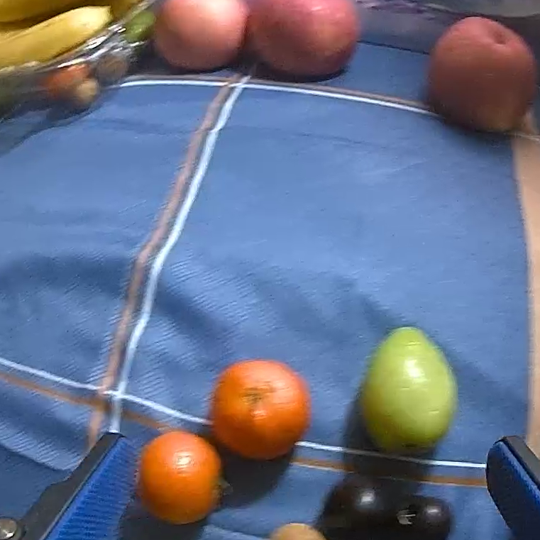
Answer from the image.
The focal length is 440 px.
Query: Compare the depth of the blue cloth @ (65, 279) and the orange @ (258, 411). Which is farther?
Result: The blue cloth
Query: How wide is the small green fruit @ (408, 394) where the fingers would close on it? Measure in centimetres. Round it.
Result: 4 centimetres
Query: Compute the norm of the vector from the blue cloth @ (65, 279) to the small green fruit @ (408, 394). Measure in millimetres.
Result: 182 millimetres
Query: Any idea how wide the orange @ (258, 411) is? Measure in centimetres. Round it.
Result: 4 centimetres
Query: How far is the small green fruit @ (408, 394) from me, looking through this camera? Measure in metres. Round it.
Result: 0.16 metres
